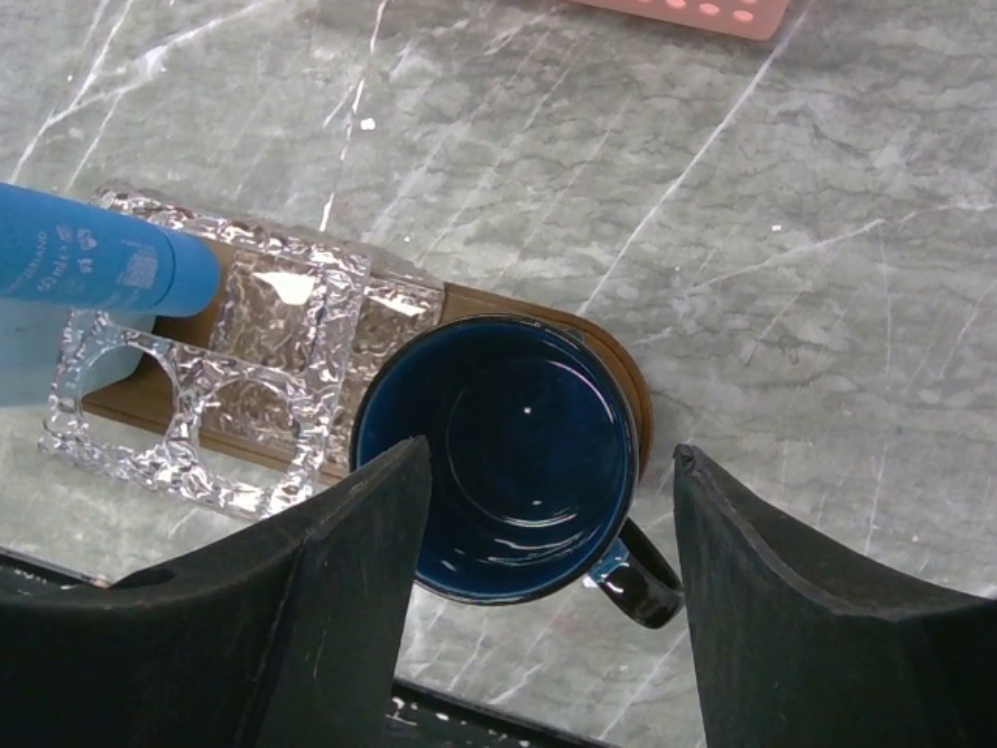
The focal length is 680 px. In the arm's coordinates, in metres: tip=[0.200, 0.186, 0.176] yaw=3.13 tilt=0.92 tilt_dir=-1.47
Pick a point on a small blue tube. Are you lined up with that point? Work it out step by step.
Small blue tube: at (3, 240)
Spot straight below the gripper: (606, 428)
Gap right in the image ≈ -0.127 m
Gap up in the image ≈ 0.049 m
Image right, in the arm's axes = (cos(yaw), sin(yaw)) = (cos(3.13), sin(3.13)) = (-1.000, 0.012)
Image up, in the arm's axes = (-sin(yaw), cos(yaw)) = (-0.012, -1.000)
Move = gap right × image right + gap up × image up = -0.127 × (-1.000, 0.012) + 0.049 × (-0.012, -1.000) = (0.126, -0.051) m
New position = tip + move = (0.200, 0.186) + (0.126, -0.051) = (0.326, 0.135) m
Distance to move = √(0.126² + (-0.051)²) = 0.136 m
Lined up (within 0.02 m)? 0.136 ≥ 0.02, so no
